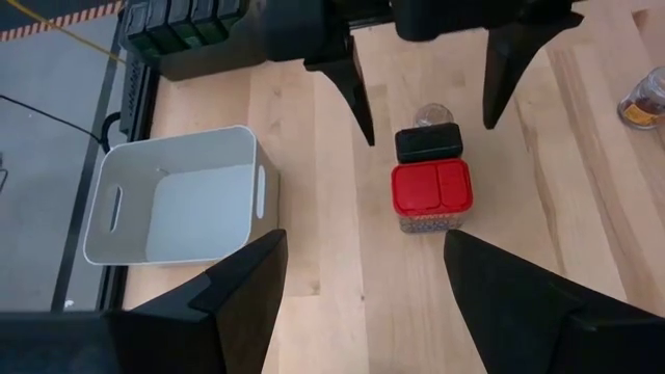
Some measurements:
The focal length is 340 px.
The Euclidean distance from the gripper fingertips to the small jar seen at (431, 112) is 26 centimeters.
